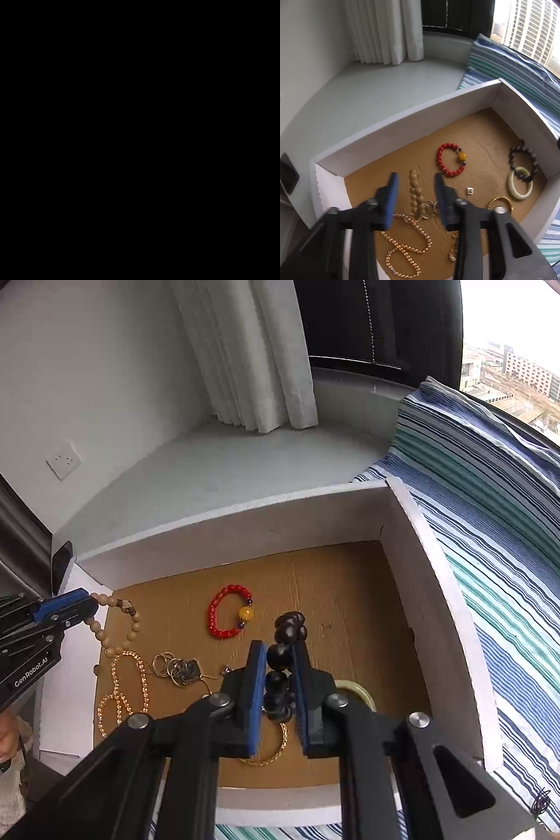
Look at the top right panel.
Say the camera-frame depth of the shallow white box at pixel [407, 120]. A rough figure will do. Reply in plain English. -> The shallow white box at pixel [407, 120] appears at a camera distance of 0.23 meters.
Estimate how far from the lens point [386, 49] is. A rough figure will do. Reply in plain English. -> Judging by eye, point [386, 49] is 0.45 meters from the camera.
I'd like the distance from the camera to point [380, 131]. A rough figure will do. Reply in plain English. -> The range from the camera to point [380, 131] is 0.21 meters.
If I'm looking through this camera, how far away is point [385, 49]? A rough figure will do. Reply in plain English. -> The depth of point [385, 49] is 0.45 meters.
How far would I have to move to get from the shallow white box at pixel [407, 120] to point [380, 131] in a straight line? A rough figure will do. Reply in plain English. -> The straight-line distance between the shallow white box at pixel [407, 120] and point [380, 131] is 0.05 meters.
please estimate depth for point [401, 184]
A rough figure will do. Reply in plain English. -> In camera coordinates, point [401, 184] has a depth of 0.25 meters.
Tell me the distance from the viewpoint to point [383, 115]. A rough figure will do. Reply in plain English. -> The camera depth at point [383, 115] is 0.35 meters.
